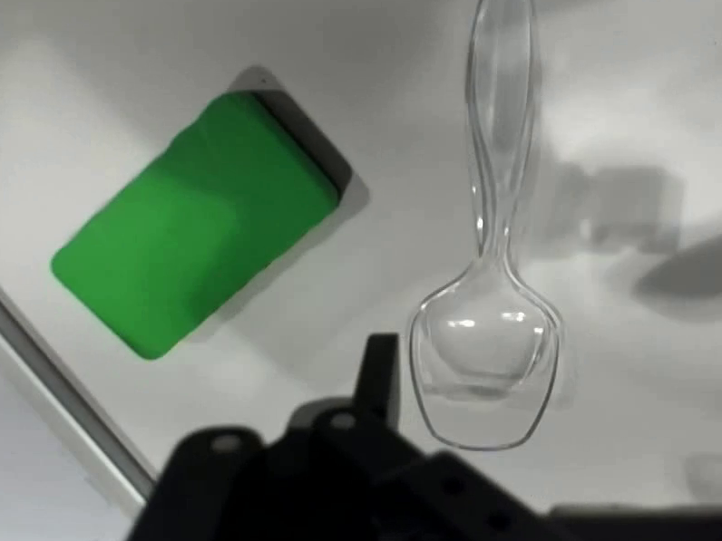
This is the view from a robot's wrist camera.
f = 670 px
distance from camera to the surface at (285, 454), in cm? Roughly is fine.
12 centimeters
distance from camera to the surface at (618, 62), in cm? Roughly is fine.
23 centimeters
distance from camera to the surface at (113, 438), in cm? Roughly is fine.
31 centimeters
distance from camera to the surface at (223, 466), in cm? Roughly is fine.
11 centimeters
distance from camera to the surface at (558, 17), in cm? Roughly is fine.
23 centimeters
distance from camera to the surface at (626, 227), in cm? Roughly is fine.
25 centimeters
